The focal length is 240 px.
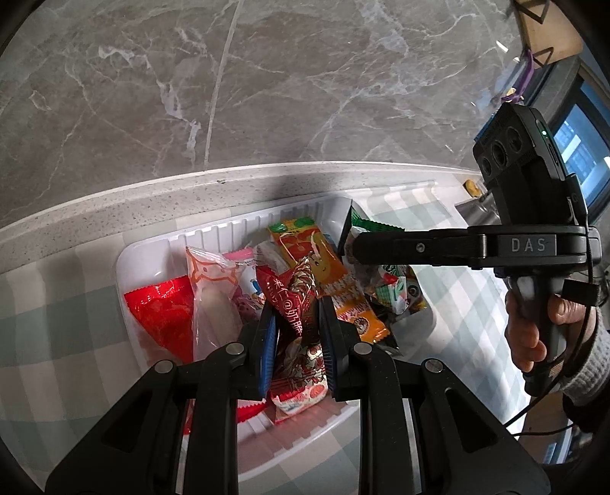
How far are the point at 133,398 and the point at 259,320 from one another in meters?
0.064

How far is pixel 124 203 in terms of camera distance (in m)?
0.154

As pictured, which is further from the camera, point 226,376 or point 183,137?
point 183,137

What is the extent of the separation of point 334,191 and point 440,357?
25.9 cm

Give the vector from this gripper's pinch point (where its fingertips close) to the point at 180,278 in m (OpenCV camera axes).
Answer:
(-0.087, -0.010, 0.027)

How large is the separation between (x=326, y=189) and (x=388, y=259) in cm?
18.6

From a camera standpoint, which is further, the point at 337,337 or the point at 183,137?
the point at 183,137

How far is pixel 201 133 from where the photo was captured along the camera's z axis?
0.160 metres

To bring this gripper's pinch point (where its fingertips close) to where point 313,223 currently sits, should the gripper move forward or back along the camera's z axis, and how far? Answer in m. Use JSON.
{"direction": "forward", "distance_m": 0.082}

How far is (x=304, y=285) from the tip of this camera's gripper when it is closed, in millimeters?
18

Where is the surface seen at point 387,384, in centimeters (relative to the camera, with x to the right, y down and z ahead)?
(2.8, 4.4, 6.1)

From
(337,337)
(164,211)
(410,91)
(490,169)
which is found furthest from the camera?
(410,91)

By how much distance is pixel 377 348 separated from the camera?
7.9cm

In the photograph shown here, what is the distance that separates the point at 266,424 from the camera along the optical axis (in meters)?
0.146

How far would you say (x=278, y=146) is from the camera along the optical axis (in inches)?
8.47

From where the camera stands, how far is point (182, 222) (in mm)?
200

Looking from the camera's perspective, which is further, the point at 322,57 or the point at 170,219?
the point at 170,219

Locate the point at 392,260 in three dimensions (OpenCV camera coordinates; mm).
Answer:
(52, 8, 123)

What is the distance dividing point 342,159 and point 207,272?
0.219 metres

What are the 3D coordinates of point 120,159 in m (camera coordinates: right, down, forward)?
(-0.135, -0.066, 0.134)

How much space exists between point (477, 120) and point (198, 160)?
0.556 meters

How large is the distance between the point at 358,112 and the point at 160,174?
0.207 meters

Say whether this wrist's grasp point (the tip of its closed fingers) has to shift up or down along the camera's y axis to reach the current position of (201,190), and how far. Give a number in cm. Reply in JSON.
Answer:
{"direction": "up", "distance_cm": 8.4}

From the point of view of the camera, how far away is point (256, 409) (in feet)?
0.437

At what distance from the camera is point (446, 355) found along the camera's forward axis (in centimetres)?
24.1

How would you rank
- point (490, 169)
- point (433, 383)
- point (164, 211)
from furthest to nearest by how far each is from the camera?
point (164, 211) > point (490, 169) > point (433, 383)

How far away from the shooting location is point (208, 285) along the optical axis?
14.1 centimetres
